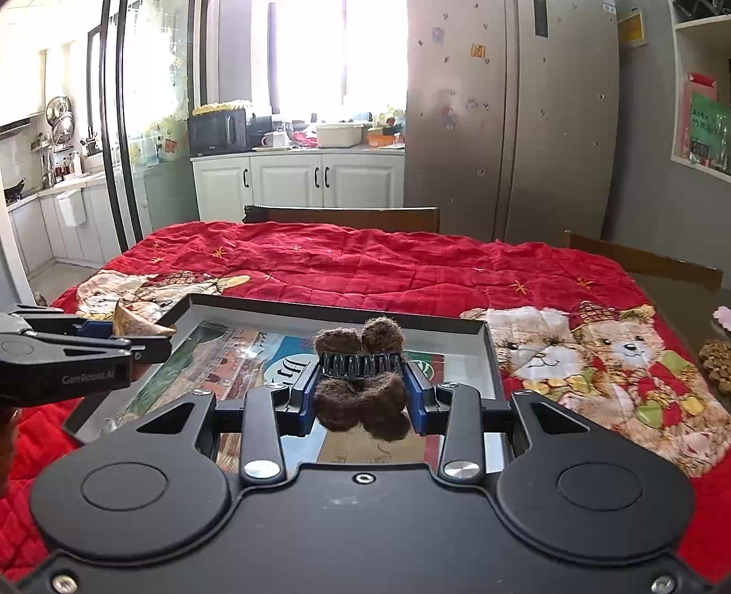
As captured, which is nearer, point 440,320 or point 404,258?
point 440,320

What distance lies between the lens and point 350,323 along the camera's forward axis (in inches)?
12.87

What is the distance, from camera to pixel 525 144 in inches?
45.37

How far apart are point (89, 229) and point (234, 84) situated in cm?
165.0

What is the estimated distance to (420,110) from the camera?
1190mm

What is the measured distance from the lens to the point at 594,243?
1.961 ft

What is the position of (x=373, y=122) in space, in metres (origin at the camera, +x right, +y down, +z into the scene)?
(0.059, -0.951, 1.803)

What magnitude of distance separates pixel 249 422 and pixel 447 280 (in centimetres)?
40.9

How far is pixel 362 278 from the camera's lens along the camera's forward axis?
0.456 meters

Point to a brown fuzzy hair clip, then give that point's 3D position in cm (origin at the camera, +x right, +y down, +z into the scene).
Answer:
[363,389], at (0.0, 3.7, 12.2)

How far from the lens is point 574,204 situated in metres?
1.205

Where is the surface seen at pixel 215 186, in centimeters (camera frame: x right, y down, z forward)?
(-92.8, -63.4, 192.7)

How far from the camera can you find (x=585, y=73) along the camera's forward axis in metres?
0.938

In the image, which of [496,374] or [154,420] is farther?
[496,374]

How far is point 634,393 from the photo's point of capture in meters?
0.246

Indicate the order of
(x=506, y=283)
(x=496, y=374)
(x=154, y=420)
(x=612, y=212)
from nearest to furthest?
(x=154, y=420), (x=496, y=374), (x=506, y=283), (x=612, y=212)

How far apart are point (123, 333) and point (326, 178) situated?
169.5cm

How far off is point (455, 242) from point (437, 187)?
2.763 ft
